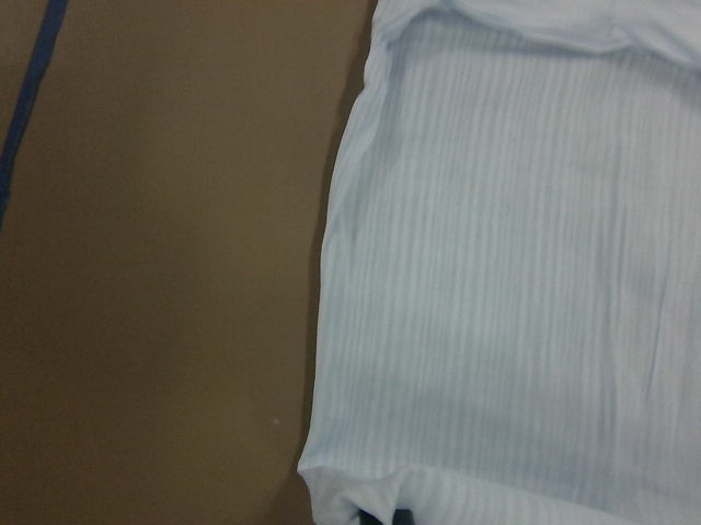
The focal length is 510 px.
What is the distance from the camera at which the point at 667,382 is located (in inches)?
9.77

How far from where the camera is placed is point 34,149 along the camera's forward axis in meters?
0.246

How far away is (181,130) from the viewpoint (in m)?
0.252

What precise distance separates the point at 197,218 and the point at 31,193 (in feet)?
0.262

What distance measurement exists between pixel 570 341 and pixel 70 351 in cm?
23.6

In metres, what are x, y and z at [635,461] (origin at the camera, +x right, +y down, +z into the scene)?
(0.136, 0.093, 0.242)

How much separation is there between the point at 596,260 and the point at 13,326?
0.922 feet

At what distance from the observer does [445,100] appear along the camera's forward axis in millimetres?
261

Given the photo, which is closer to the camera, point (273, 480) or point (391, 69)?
point (273, 480)

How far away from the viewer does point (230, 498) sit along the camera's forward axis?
231mm

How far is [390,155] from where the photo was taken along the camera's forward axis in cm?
25.6

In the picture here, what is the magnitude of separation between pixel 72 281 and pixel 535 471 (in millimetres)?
235

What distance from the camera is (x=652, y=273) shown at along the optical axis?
256mm

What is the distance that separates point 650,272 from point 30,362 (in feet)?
0.988

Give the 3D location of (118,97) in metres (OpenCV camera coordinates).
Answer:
(-0.115, -0.083, 0.253)

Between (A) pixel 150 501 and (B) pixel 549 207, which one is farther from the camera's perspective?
(B) pixel 549 207

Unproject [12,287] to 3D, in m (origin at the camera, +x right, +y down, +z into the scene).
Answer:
(-0.158, 0.010, 0.237)

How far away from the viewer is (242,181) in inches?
9.88

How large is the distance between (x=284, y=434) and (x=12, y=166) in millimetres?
183

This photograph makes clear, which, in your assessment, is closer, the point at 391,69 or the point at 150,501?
the point at 150,501

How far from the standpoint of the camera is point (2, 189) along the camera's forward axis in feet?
0.797
